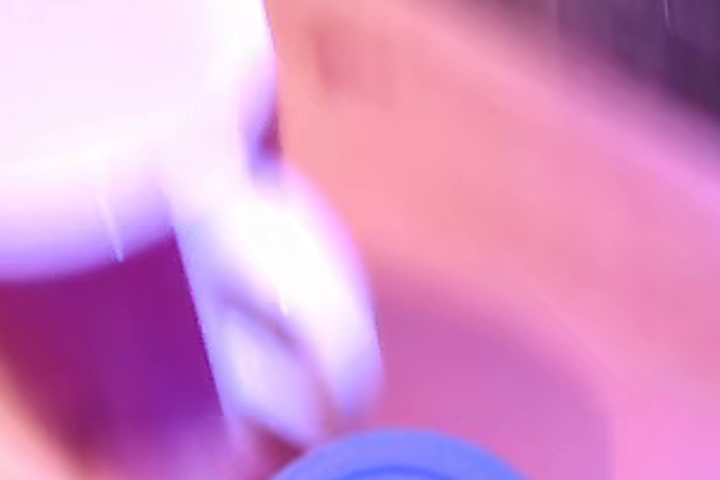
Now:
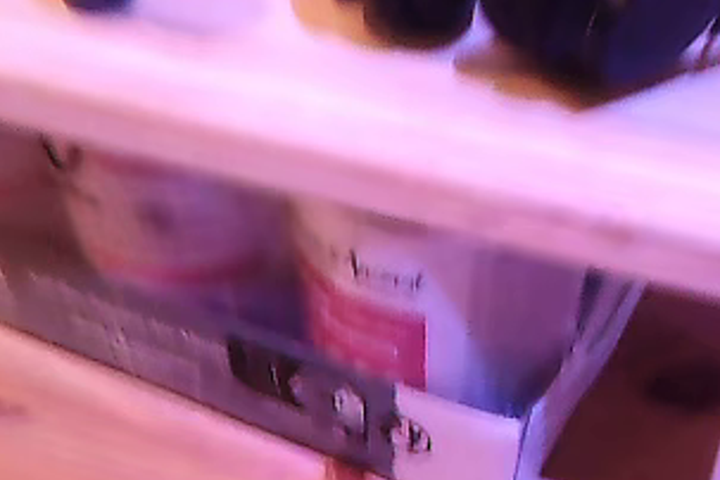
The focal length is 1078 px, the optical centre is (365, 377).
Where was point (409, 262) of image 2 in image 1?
out of view
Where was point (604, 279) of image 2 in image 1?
out of view
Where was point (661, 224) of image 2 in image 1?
out of view
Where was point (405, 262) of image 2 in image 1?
out of view
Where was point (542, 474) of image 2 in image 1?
out of view
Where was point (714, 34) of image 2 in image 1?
out of view
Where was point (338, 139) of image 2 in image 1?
out of view
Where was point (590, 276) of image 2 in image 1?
out of view
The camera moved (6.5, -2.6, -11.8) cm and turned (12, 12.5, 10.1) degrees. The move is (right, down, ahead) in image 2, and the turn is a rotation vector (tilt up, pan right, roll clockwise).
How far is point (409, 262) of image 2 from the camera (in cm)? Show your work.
Same point in image 1: out of view, so can't triangulate
Depth by eye: about 32.0 cm
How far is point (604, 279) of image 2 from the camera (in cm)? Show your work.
Same point in image 1: out of view, so can't triangulate
Depth by eye: about 36.9 cm
